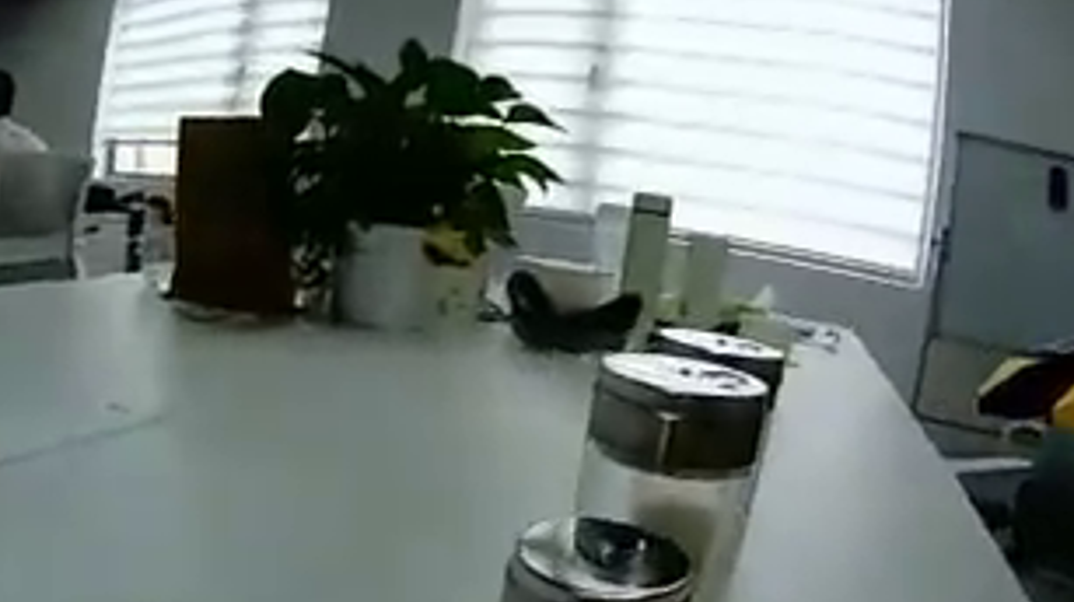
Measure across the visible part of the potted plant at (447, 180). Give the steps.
True size ≈ 33.3 cm
Opposite edges: (284, 201), (552, 168)
Size in pixels = √((552 − 284)² + (201 − 168)²) = 270 px
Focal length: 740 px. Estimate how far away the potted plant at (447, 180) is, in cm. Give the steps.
Depth = focal length × true size ÷ size in pixels = 740 × 33.3 ÷ 270 = 91.3 cm
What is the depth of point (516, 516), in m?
0.398
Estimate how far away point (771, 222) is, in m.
2.221
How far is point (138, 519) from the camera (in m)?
0.318
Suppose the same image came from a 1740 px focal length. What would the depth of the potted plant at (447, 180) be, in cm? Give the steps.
Depth = focal length × true size ÷ size in pixels = 1740 × 33.3 ÷ 270 = 214.6 cm
